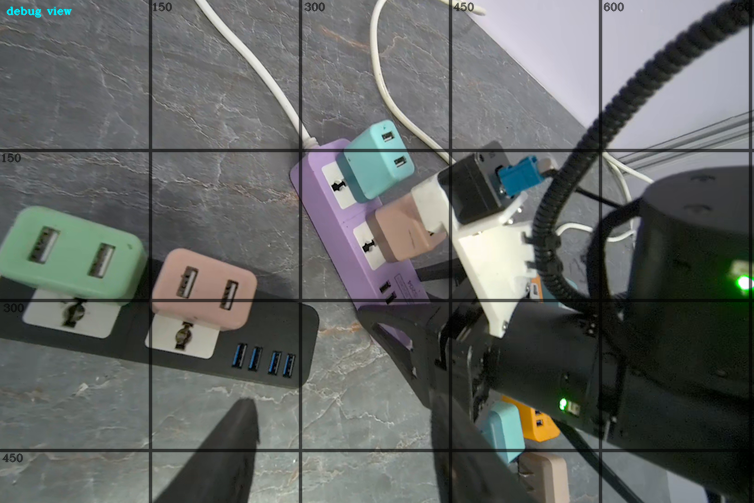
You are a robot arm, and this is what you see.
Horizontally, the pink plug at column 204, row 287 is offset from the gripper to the left.
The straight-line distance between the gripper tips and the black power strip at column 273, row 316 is 10.9 centimeters.
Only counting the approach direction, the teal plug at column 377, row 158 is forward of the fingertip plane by 14.7 centimeters.
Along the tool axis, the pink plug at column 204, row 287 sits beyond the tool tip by 5.2 centimeters.
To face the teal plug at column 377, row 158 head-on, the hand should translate 2.9 centimeters right and 3.9 centimeters up.
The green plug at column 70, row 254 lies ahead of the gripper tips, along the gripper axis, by 4.1 centimeters.
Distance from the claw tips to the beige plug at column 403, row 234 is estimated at 14.6 centimeters.
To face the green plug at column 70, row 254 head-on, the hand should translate 9.9 centimeters left and 3.1 centimeters up.
